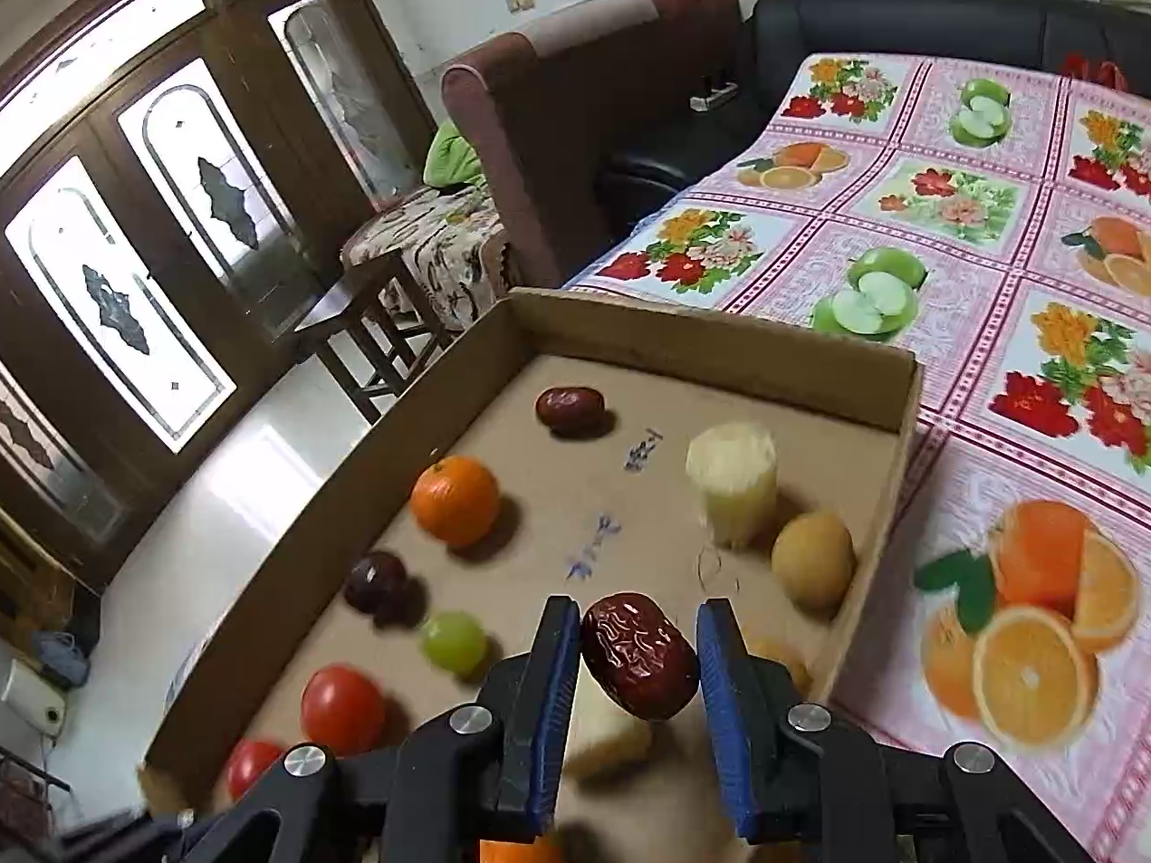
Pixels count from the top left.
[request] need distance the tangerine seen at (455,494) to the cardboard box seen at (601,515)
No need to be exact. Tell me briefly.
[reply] Looks like 56 mm.
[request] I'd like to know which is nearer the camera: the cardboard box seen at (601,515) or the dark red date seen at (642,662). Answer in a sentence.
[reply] The nearer one is the dark red date.
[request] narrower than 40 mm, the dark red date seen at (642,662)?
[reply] yes
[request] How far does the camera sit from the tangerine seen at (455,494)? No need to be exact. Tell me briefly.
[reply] Looks like 202 mm.
